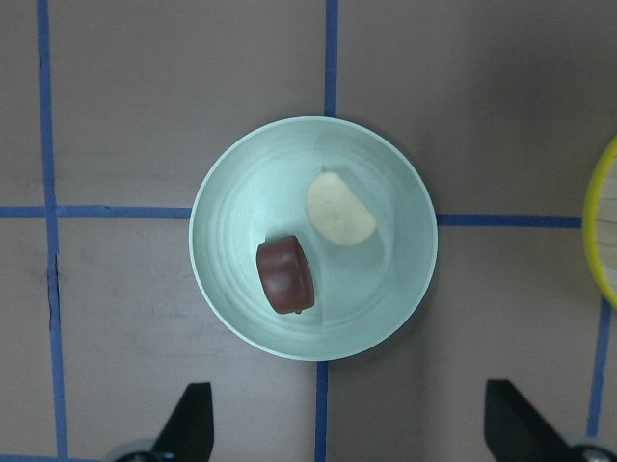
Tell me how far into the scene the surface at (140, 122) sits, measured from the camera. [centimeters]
~37.9 centimetres.
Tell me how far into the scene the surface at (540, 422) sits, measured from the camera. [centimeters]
~11.8 centimetres.
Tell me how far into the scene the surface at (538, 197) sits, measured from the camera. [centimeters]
~37.4 centimetres.
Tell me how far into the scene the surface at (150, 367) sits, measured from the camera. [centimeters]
~40.5 centimetres.
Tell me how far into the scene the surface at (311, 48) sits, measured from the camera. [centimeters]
~36.7 centimetres.
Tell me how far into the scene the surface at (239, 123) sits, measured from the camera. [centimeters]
~37.6 centimetres.
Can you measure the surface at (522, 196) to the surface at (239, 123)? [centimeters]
~24.5 centimetres.
